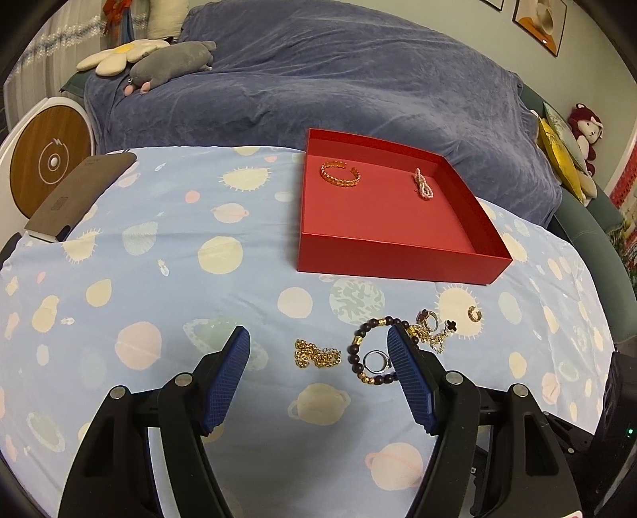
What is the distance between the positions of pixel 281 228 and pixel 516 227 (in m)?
0.452

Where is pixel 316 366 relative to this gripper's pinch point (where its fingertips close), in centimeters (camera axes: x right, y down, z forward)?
(-0.2, 4.0, 4.8)

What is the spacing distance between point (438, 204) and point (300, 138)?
1.786 ft

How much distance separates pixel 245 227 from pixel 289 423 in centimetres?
19.2

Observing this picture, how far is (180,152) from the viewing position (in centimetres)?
34.0

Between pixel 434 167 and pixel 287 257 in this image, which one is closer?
pixel 287 257

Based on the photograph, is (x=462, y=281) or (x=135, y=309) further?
(x=462, y=281)

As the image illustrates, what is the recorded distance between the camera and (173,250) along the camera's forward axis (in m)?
0.217

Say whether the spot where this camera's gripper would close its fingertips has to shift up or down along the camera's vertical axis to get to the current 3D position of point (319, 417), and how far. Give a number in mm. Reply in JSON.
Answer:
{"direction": "down", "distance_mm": 72}

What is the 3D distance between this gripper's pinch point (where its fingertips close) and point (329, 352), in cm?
6.5

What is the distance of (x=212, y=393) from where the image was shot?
6.9cm

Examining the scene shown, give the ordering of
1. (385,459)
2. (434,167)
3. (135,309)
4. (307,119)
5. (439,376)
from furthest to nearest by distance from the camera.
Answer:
(307,119) → (434,167) → (135,309) → (385,459) → (439,376)

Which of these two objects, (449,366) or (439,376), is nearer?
(439,376)

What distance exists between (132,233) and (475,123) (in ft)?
4.153

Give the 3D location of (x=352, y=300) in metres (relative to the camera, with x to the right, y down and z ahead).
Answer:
(0.028, 0.029, 0.218)

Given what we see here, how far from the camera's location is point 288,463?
0.129m

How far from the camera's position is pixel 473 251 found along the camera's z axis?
29.1 centimetres

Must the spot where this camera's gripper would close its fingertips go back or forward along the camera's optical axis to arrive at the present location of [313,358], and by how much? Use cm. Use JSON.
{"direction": "forward", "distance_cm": 5.1}

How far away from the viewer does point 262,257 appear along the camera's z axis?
232 millimetres

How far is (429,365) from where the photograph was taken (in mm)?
82

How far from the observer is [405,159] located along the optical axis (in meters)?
0.374

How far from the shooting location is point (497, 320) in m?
0.231

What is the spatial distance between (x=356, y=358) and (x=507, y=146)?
1.193m

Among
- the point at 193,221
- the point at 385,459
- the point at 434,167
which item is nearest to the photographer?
the point at 385,459

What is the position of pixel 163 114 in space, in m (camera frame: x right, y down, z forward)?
(-0.562, -0.550, 0.626)

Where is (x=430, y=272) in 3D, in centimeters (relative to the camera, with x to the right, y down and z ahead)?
(11.1, 0.5, 23.3)

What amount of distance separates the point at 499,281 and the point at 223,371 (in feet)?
1.106
